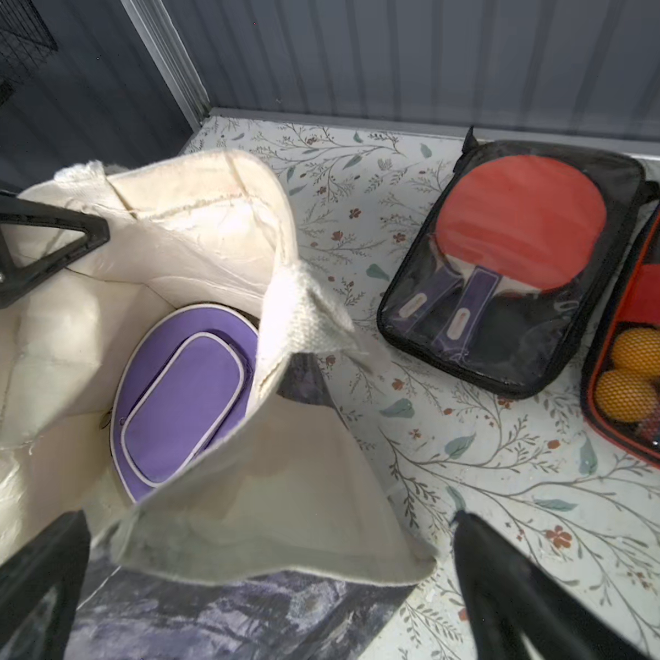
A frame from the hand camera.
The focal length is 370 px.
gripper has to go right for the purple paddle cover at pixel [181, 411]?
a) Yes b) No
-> b
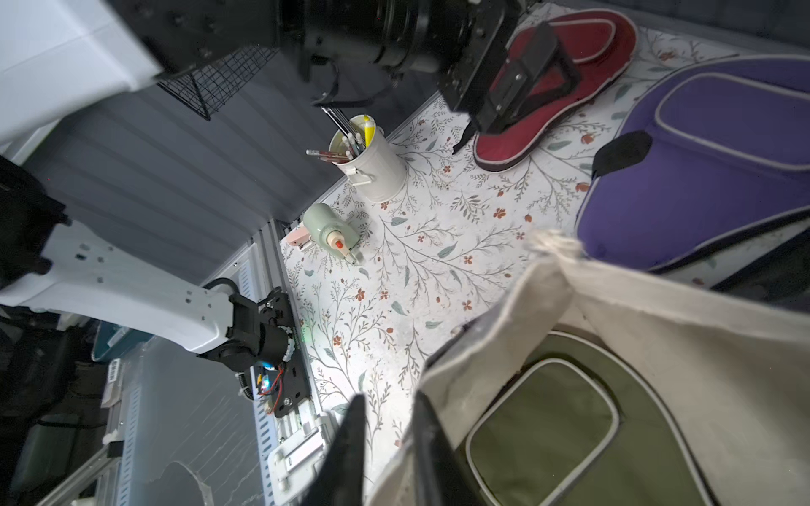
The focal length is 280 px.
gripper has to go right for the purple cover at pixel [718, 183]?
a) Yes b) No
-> a
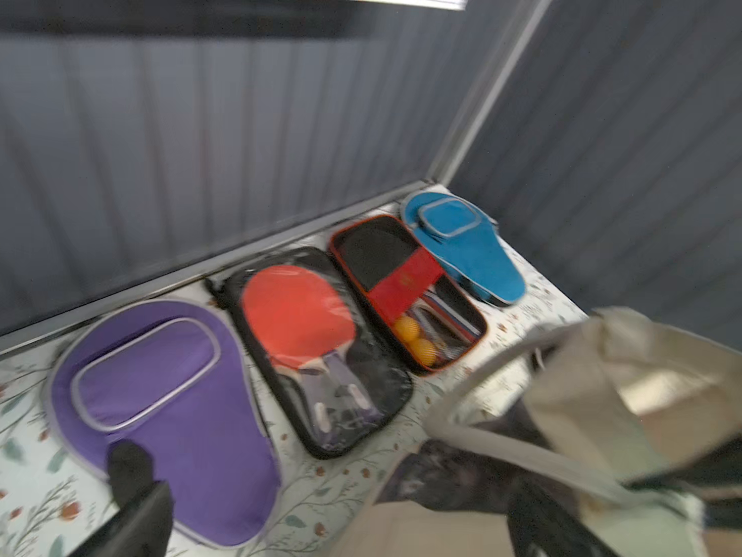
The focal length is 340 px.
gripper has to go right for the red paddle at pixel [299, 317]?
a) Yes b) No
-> b
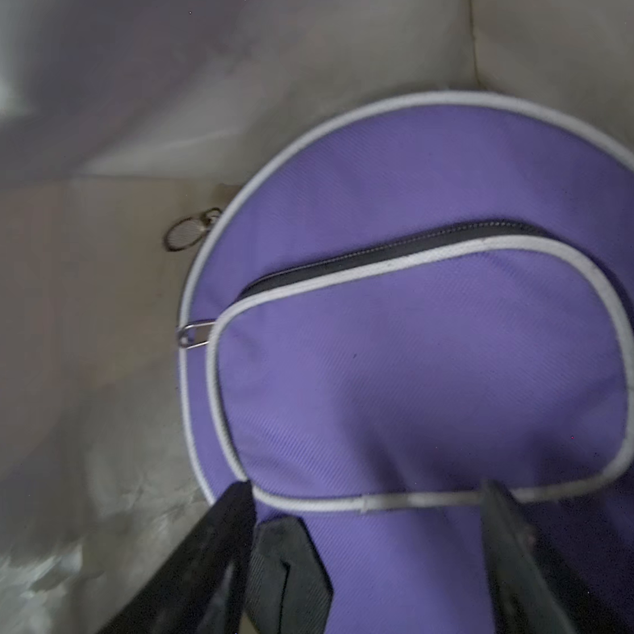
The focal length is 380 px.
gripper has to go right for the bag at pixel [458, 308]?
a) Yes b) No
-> a
